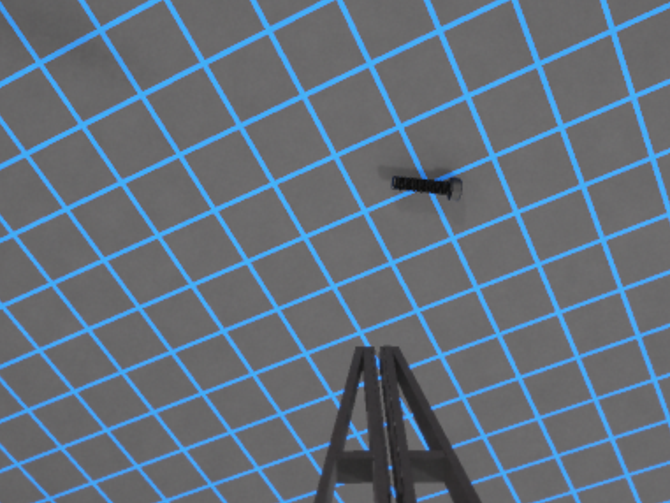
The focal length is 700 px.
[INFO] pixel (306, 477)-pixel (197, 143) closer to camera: pixel (197, 143)
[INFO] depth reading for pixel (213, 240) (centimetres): 20
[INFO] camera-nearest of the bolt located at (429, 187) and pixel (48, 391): bolt located at (429, 187)
